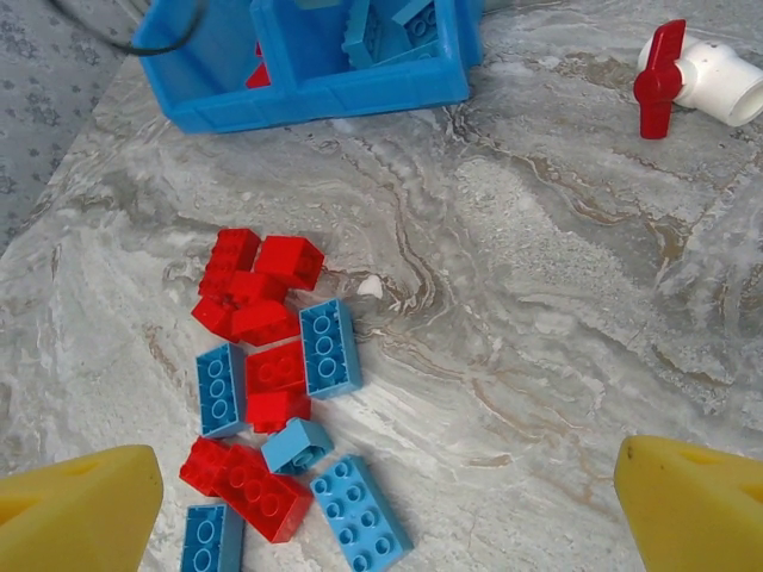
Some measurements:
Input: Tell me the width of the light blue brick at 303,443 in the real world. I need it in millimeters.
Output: About 42 mm
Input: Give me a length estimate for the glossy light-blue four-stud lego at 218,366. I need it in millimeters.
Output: About 67 mm
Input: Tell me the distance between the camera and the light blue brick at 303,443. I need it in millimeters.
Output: About 285 mm
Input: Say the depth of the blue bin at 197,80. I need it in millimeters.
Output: About 477 mm
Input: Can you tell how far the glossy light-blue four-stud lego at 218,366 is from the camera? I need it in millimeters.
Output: About 353 mm
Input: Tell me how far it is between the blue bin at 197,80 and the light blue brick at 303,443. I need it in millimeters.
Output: About 391 mm
